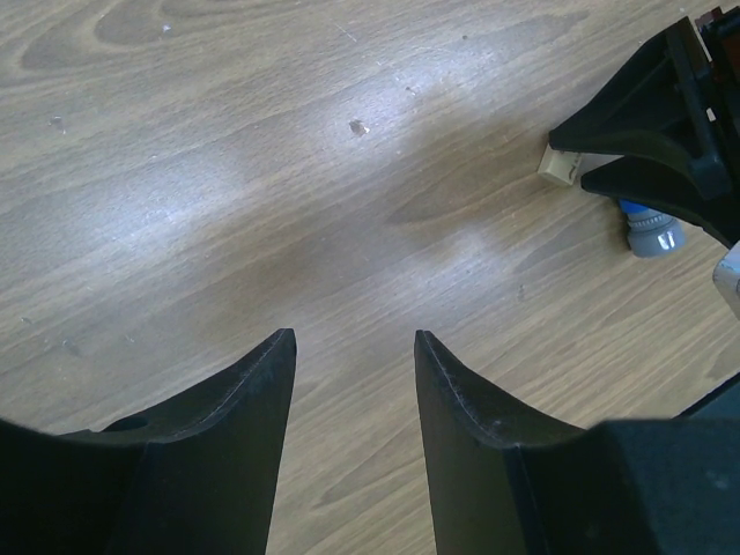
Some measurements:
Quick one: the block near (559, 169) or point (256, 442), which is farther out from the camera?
The block near (559, 169)
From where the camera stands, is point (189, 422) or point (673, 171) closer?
Point (189, 422)
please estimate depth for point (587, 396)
33.7 centimeters
